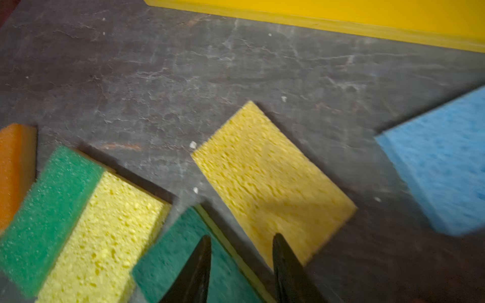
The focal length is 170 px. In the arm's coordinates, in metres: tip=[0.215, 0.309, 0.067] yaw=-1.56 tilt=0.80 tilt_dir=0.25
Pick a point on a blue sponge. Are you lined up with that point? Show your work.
Blue sponge: pixel (433, 147)
Where the gripper would land if lowered straight down: (249, 232)
Gap right in the image ≈ 0.138 m
Gap up in the image ≈ 0.056 m
Image right, in the arm's axes = (cos(yaw), sin(yaw)) = (cos(-1.56), sin(-1.56)) = (0.011, -1.000)
Image up, in the arm's axes = (-sin(yaw), cos(yaw)) = (1.000, 0.011)
Move = gap right × image right + gap up × image up = 0.138 × (0.011, -1.000) + 0.056 × (1.000, 0.011) = (0.058, -0.137) m
Target = tip + move = (0.215, 0.309) + (0.058, -0.137) = (0.273, 0.172) m
Distance to move = √(0.058² + (-0.137)²) = 0.149 m
Lined up (within 0.02 m)? 0.149 ≥ 0.02, so no
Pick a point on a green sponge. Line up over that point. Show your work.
Green sponge: pixel (38, 232)
Where the gripper would land if lowered straight down: (249, 232)
Gap right in the image ≈ -0.204 m
Gap up in the image ≈ -0.005 m
Image right, in the arm's axes = (cos(yaw), sin(yaw)) = (cos(-1.56), sin(-1.56)) = (0.011, -1.000)
Image up, in the arm's axes = (-sin(yaw), cos(yaw)) = (1.000, 0.011)
Move = gap right × image right + gap up × image up = -0.204 × (0.011, -1.000) + (-0.005) × (1.000, 0.011) = (-0.007, 0.204) m
Target = tip + move = (0.215, 0.309) + (-0.007, 0.204) = (0.208, 0.513) m
Distance to move = √((-0.007)² + 0.204²) = 0.204 m
Lined up before the move (within 0.02 m)? 0.204 ≥ 0.02, so no
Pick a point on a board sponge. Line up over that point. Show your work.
Board sponge: pixel (278, 195)
Where the gripper would land if lowered straight down: (249, 232)
Gap right in the image ≈ 0.024 m
Gap up in the image ≈ 0.026 m
Image right, in the arm's axes = (cos(yaw), sin(yaw)) = (cos(-1.56), sin(-1.56)) = (0.011, -1.000)
Image up, in the arm's axes = (-sin(yaw), cos(yaw)) = (1.000, 0.011)
Move = gap right × image right + gap up × image up = 0.024 × (0.011, -1.000) + 0.026 × (1.000, 0.011) = (0.026, -0.024) m
Target = tip + move = (0.215, 0.309) + (0.026, -0.024) = (0.241, 0.285) m
Distance to move = √(0.026² + (-0.024)²) = 0.035 m
Lined up before the move (within 0.02 m)? 0.035 ≥ 0.02, so no
